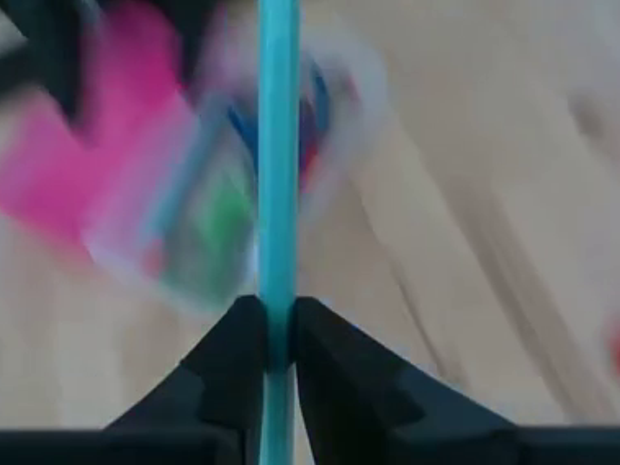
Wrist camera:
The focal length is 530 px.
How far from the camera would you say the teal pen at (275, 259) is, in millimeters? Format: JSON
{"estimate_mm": 100}
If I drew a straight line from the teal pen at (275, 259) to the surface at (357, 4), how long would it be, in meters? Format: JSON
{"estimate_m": 0.401}
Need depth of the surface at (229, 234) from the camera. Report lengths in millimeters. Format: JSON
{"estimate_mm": 350}
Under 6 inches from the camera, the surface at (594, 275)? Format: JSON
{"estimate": false}
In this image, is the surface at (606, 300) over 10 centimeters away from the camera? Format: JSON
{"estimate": true}
